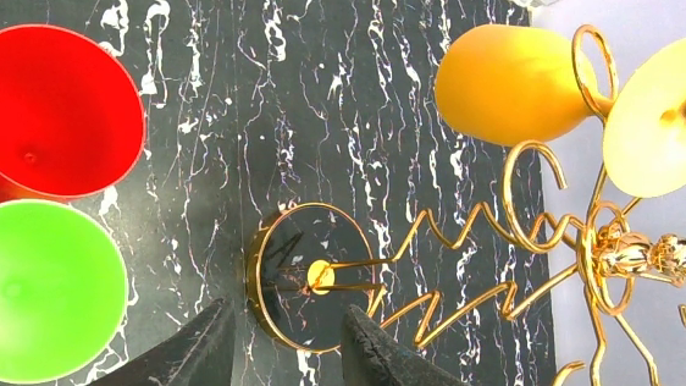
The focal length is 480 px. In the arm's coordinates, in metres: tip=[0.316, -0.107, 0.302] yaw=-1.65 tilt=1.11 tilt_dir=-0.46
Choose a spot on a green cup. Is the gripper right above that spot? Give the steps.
Green cup: at (29, 285)
Going straight down, the gripper lands at: (75, 306)
Error right in the image ≈ -0.041 m
Error up in the image ≈ 0.014 m
Image right, in the arm's axes = (cos(yaw), sin(yaw)) = (cos(-1.65), sin(-1.65)) = (-0.079, -0.997)
Image up, in the arm's axes = (-sin(yaw), cos(yaw)) = (0.997, -0.079)
Move = error right * image right + error up * image up = -0.041 * (-0.079, -0.997) + 0.014 * (0.997, -0.079) = (0.017, 0.040) m
Goal = tip + move = (0.316, -0.107) + (0.017, 0.040) = (0.333, -0.067) m
Length of the move = sqrt(0.017^2 + 0.040^2) = 0.043 m
Lined up (within 0.02 m)? 0.043 >= 0.02, so no
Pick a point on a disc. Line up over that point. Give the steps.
Disc: at (648, 121)
Going straight down, the gripper lands at: (75, 306)
Error right in the image ≈ 0.177 m
Error up in the image ≈ 0.090 m
Image right, in the arm's axes = (cos(yaw), sin(yaw)) = (cos(-1.65), sin(-1.65)) = (-0.079, -0.997)
Image up, in the arm's axes = (-sin(yaw), cos(yaw)) = (0.997, -0.079)
Move = error right * image right + error up * image up = 0.177 * (-0.079, -0.997) + 0.090 * (0.997, -0.079) = (0.076, -0.184) m
Goal = tip + move = (0.316, -0.107) + (0.076, -0.184) = (0.392, -0.291) m
Length of the move = sqrt(0.076^2 + (-0.184)^2) = 0.199 m
Lined up before the move (within 0.02 m)? 0.199 >= 0.02, so no
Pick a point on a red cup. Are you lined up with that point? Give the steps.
Red cup: at (49, 108)
Going straight down, the gripper lands at: (75, 306)
Error right in the image ≈ -0.042 m
Error up in the image ≈ 0.122 m
Image right, in the arm's axes = (cos(yaw), sin(yaw)) = (cos(-1.65), sin(-1.65)) = (-0.079, -0.997)
Image up, in the arm's axes = (-sin(yaw), cos(yaw)) = (0.997, -0.079)
Move = error right * image right + error up * image up = -0.042 * (-0.079, -0.997) + 0.122 * (0.997, -0.079) = (0.125, 0.032) m
Goal = tip + move = (0.316, -0.107) + (0.125, 0.032) = (0.441, -0.075) m
Length of the move = sqrt(0.125^2 + 0.032^2) = 0.129 m
Lined up (within 0.02 m)? 0.129 >= 0.02, so no
